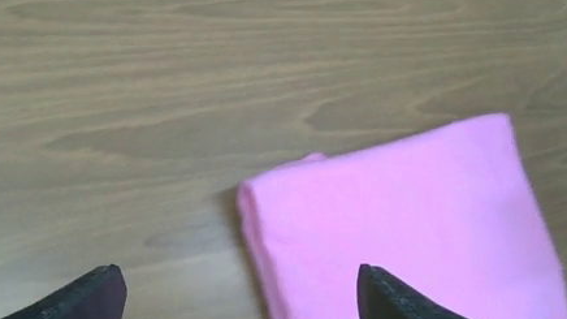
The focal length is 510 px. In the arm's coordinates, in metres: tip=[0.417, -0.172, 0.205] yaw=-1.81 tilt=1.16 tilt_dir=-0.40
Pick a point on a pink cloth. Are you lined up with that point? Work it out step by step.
Pink cloth: pixel (433, 206)
Where the gripper would land if lowered vertically: (150, 314)
Error right in the image: about 0.218 m
Error up in the image: about 0.087 m
Image right, in the arm's axes = (cos(yaw), sin(yaw)) = (cos(-1.81), sin(-1.81)) = (-0.237, -0.972)
Image up, in the arm's axes = (-sin(yaw), cos(yaw)) = (0.972, -0.237)
Move = error right * image right + error up * image up = 0.218 * (-0.237, -0.972) + 0.087 * (0.972, -0.237) = (0.033, -0.233) m
Target = tip + move = (0.417, -0.172) + (0.033, -0.233) = (0.450, -0.405) m
Length of the move = sqrt(0.033^2 + (-0.233)^2) = 0.235 m
Lined up (within 0.02 m)? 0.235 >= 0.02, so no
